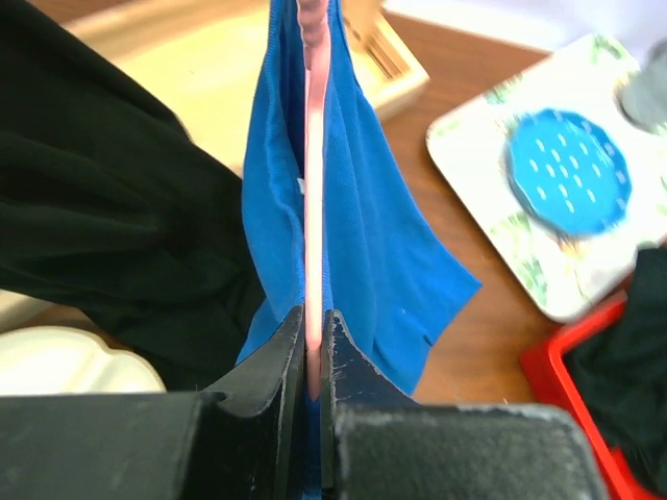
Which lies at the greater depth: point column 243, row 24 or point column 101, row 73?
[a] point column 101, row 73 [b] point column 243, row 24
b
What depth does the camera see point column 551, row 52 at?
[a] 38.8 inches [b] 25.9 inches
b
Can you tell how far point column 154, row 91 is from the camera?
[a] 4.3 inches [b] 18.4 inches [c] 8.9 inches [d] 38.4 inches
b
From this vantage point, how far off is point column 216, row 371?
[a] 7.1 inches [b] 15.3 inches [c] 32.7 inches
b
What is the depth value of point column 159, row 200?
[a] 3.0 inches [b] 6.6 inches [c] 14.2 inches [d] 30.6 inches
c
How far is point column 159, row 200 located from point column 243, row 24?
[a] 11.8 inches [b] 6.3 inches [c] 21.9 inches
a
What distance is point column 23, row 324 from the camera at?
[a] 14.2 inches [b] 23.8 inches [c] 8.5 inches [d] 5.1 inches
a
